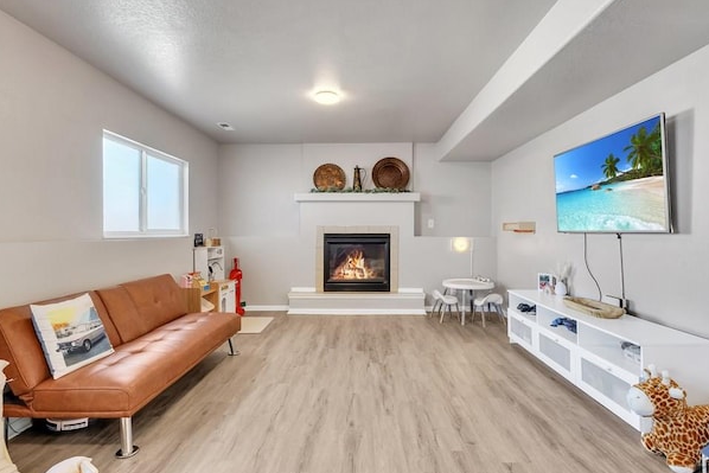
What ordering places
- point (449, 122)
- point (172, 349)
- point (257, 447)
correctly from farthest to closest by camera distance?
1. point (449, 122)
2. point (172, 349)
3. point (257, 447)

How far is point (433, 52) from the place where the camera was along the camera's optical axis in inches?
103

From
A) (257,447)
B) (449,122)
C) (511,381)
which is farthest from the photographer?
(449,122)

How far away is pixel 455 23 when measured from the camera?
7.38 feet

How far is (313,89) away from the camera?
3.29 m

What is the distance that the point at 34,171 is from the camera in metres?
2.35

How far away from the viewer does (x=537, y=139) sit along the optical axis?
3.96m

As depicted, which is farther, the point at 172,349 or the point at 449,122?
the point at 449,122

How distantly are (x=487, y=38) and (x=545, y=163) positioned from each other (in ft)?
6.23

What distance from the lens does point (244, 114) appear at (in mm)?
4017

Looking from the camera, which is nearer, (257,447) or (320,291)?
(257,447)

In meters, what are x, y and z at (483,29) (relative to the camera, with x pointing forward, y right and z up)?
(2.31, 0.87, 1.40)

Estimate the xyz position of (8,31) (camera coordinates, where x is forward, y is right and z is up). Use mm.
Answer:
(2184, -2194, 1301)

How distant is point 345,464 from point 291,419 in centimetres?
58

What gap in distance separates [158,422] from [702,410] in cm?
316

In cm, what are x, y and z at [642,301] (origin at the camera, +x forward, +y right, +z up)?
(250, 212, -48)

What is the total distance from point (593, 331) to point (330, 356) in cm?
226

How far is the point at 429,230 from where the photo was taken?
550 cm

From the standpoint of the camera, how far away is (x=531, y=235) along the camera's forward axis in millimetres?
4122

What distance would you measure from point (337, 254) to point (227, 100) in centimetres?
268

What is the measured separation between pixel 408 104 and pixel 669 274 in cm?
268

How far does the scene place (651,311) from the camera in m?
2.42
